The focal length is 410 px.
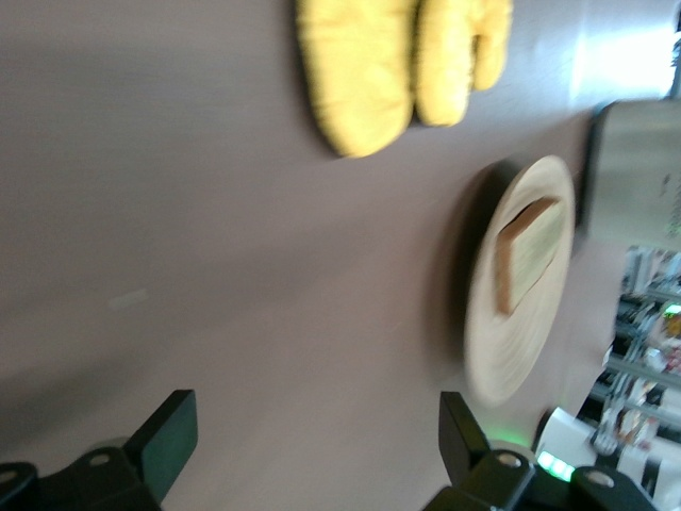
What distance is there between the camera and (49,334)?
0.173 meters

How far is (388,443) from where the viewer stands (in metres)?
0.408

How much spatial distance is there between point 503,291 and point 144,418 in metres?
0.376

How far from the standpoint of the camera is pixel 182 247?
0.685 feet

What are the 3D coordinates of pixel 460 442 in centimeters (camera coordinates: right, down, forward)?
(3.4, 5.3, 12.0)

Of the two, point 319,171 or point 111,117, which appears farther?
point 319,171

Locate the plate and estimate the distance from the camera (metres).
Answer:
(531,319), 0.575 metres

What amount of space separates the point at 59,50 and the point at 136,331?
0.404 ft

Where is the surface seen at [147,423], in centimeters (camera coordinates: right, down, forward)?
(-6.0, 5.0, 12.6)

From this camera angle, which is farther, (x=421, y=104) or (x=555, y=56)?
(x=555, y=56)

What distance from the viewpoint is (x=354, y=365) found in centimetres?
33.8

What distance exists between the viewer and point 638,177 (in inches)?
26.27

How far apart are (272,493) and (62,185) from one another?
24.7cm

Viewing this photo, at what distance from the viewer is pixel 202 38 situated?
0.637 ft

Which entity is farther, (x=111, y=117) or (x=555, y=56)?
(x=555, y=56)

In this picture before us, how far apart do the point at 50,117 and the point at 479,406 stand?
1.901 feet

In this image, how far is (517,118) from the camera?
475mm

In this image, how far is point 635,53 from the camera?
0.829 meters
